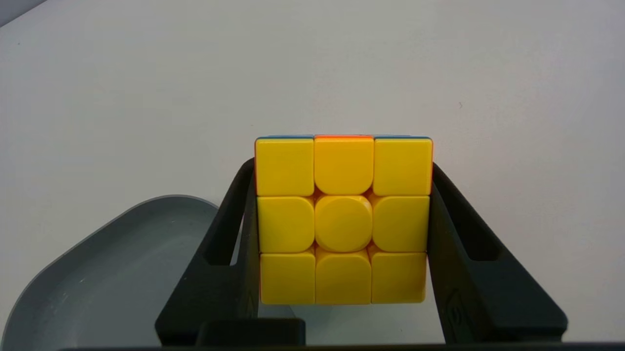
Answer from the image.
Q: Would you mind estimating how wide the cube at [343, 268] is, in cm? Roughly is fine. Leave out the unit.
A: 2
